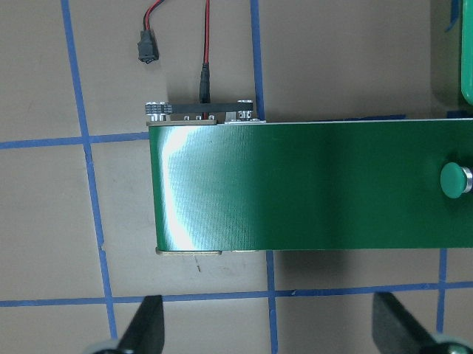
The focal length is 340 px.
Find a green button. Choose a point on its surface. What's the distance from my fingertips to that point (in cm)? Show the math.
Where the fingertips would meet: pixel (265, 301), depth ≈ 16.0 cm
Green button: pixel (452, 176), depth ≈ 36.7 cm
Ahead = object depth - fingertip depth = 36.7 - 16.0 = 20.7 cm
Right of the fingertips ≈ 21.7 cm
Down from the fingertips ≈ -5.9 cm
Total distance = sqrt(ahead^2 + right^2 + down^2) = sqrt(20.7^2 + 21.7^2 + (-5.9)^2) = 30.6 cm
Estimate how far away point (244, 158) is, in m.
0.388
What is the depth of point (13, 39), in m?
0.446
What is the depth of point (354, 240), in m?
0.394
